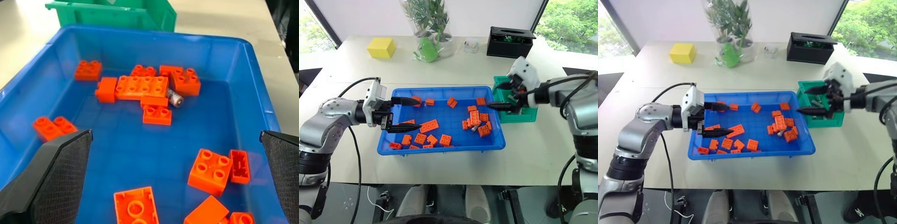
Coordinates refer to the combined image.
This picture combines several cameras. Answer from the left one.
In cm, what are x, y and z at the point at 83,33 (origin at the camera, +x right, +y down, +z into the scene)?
(-8.1, -9.7, 30.6)

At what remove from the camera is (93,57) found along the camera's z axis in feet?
1.062

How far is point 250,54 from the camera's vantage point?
266mm

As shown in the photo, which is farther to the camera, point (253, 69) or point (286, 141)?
point (253, 69)

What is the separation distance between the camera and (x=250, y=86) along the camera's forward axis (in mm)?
233

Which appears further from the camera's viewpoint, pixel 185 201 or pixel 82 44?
pixel 82 44

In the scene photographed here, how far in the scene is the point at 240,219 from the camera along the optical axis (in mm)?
163

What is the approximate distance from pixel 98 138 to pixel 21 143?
0.067 m

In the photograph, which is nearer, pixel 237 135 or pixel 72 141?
pixel 72 141

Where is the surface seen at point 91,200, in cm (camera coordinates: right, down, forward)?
(-4.5, 7.0, 19.1)

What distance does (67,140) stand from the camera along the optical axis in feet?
0.260

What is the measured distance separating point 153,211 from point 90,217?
48 mm

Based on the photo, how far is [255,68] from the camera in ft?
0.804

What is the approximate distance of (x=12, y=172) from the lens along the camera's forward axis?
0.205 m

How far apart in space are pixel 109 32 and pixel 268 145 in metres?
0.253

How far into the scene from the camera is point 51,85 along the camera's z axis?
0.266 meters

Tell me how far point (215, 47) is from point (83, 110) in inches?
6.78
